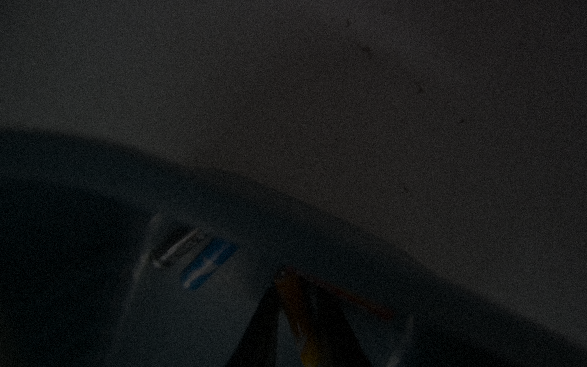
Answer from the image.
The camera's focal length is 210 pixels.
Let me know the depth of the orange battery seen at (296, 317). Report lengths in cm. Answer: 8.6
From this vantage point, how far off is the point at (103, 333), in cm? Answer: 9.4
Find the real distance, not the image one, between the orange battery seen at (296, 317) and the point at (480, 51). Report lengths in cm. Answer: 12.3
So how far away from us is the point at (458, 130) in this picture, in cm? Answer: 8.4
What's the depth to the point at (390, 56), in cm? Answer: 7.9
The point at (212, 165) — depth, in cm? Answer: 8.4
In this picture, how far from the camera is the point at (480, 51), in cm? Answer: 7.9
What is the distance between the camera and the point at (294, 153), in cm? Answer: 8.5
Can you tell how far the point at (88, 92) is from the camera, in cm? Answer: 8.0
